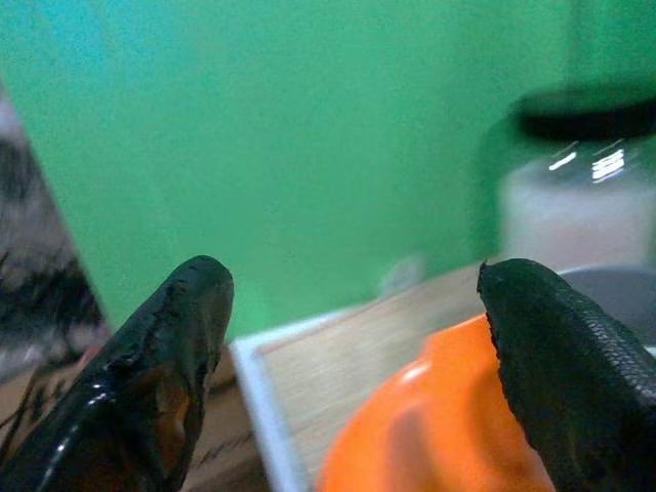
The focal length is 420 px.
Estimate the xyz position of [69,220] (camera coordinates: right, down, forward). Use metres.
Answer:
(-0.201, -0.017, 0.320)

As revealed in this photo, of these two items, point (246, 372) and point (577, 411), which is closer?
point (577, 411)

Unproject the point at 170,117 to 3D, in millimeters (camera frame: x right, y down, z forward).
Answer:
(-117, -93, 308)

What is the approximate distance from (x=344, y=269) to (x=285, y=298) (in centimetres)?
6.1

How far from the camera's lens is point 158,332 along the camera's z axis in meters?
0.07

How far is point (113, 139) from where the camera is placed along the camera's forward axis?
1.002 feet

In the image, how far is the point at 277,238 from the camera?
35.7 centimetres

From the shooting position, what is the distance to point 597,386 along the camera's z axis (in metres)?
0.06

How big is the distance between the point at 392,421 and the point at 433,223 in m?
0.19

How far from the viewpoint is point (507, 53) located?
13.61 inches

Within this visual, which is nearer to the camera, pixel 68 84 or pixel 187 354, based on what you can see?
pixel 187 354

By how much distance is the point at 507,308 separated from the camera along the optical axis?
0.09 m

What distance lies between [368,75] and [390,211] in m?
0.12

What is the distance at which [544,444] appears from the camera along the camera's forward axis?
7.5 cm

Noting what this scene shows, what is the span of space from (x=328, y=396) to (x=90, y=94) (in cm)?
27.5

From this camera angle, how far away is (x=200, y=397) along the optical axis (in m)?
0.08

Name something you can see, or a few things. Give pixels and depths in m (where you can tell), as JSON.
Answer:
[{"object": "jar", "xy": [574, 196]}, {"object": "orange plates", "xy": [431, 432], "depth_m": 0.202}]
